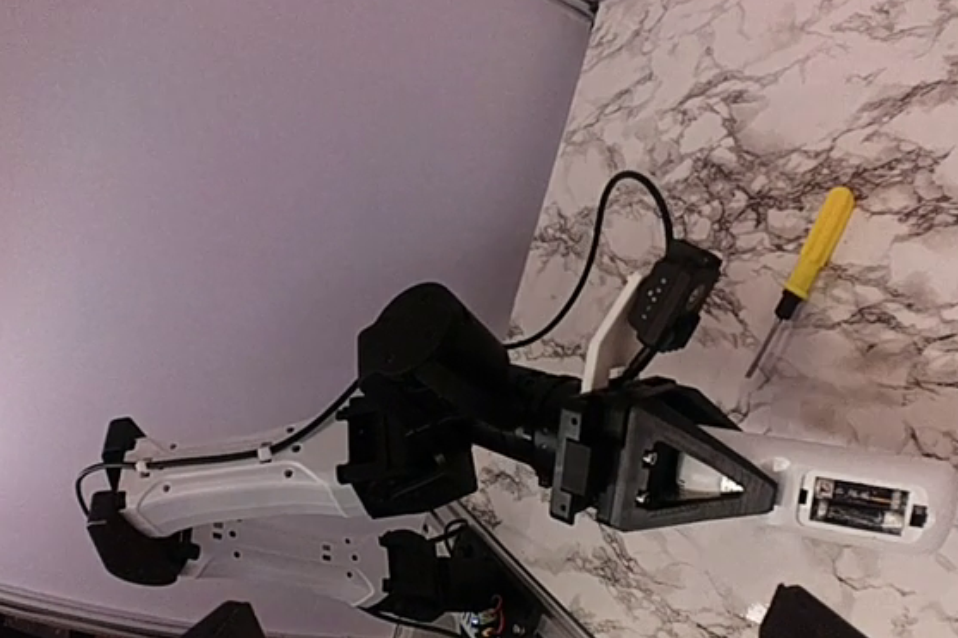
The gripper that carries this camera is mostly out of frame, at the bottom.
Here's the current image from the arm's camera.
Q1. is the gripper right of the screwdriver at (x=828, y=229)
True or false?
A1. False.

